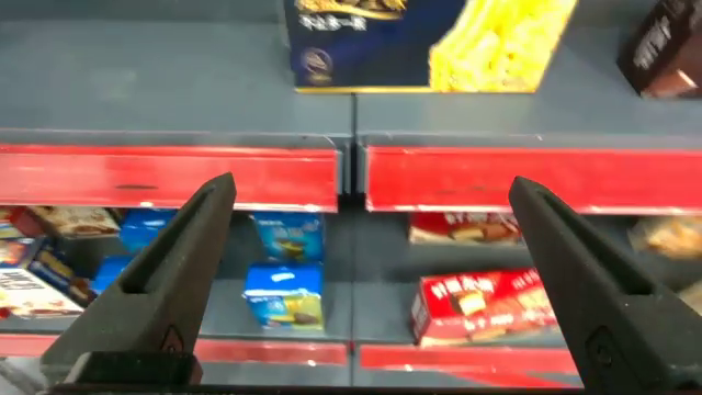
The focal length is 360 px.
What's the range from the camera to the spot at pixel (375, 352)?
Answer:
50 centimeters.
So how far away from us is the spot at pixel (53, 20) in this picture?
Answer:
31 centimeters.
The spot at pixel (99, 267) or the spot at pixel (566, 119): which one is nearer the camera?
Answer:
The spot at pixel (566, 119).
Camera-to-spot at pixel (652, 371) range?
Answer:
6 centimeters.
